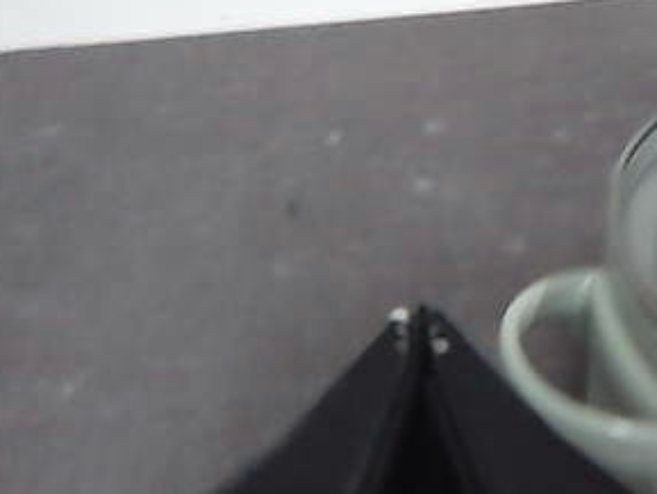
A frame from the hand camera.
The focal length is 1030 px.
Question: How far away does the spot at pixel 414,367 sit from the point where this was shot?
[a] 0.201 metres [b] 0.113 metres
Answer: b

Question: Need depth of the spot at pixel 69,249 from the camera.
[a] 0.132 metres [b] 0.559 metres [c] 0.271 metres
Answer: b

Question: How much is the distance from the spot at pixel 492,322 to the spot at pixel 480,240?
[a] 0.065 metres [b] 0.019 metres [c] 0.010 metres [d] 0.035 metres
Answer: a

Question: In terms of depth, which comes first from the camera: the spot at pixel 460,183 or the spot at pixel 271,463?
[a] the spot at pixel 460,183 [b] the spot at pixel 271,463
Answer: b

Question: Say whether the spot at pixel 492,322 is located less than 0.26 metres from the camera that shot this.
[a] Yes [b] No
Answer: b

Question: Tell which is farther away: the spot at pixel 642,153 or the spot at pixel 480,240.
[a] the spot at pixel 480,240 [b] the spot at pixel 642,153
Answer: a

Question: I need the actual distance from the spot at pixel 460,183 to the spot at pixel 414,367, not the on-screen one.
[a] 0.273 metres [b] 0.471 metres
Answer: b

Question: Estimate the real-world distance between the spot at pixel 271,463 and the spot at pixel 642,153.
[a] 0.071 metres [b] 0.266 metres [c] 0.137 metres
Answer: b

